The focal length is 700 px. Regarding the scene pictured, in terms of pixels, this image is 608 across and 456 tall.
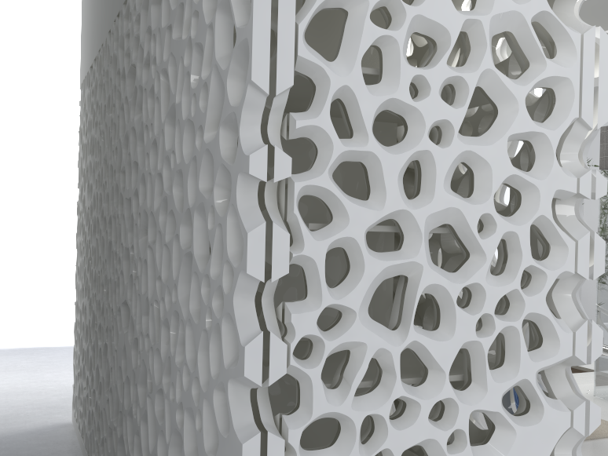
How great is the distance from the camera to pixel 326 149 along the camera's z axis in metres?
1.95

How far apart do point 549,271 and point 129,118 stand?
250 cm

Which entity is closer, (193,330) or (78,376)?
(193,330)

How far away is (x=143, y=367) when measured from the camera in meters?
3.24

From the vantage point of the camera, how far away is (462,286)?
210 centimetres

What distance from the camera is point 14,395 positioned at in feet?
24.2

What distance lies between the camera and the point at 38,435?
602cm

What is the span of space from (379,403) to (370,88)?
0.91 meters

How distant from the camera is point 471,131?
9.50ft

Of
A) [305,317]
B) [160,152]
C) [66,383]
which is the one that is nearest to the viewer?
[305,317]

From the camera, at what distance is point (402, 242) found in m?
2.16

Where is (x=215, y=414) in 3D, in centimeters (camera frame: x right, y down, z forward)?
(-26, 56, 208)

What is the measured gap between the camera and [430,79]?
205 centimetres

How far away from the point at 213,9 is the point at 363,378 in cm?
131

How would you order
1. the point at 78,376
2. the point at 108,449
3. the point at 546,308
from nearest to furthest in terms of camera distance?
the point at 546,308
the point at 108,449
the point at 78,376

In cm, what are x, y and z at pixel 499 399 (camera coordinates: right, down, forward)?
(61, 54, 216)

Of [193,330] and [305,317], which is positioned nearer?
[305,317]

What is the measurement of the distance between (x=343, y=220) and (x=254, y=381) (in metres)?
0.51

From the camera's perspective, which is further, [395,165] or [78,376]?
[78,376]

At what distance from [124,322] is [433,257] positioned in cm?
174

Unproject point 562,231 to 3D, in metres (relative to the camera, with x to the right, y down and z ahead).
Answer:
(0.84, 0.01, 2.25)

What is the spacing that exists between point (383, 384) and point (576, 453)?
2.87 feet

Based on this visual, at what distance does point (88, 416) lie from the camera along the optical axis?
523 cm
